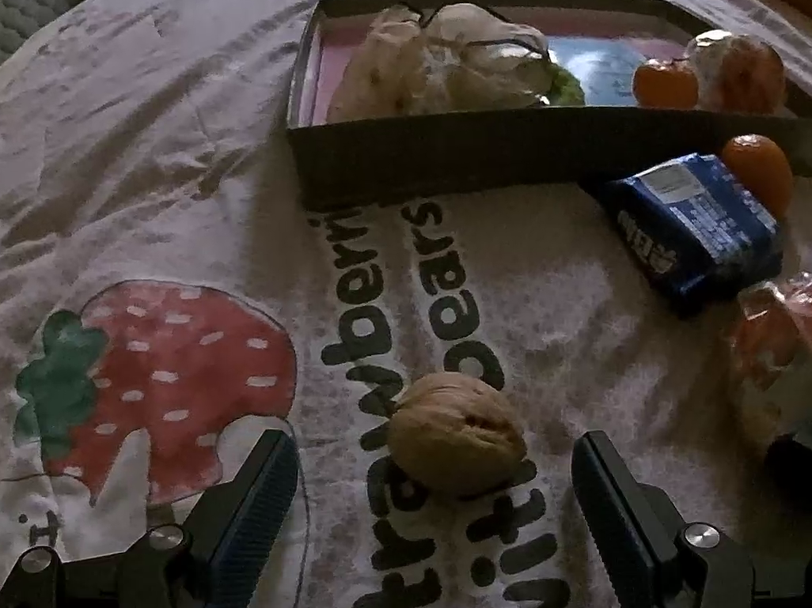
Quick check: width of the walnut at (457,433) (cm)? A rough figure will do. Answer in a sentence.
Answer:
The width of the walnut at (457,433) is 3 cm.
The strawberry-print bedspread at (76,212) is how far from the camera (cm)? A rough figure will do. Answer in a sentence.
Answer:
The distance between the lens and the strawberry-print bedspread at (76,212) is 20 cm.
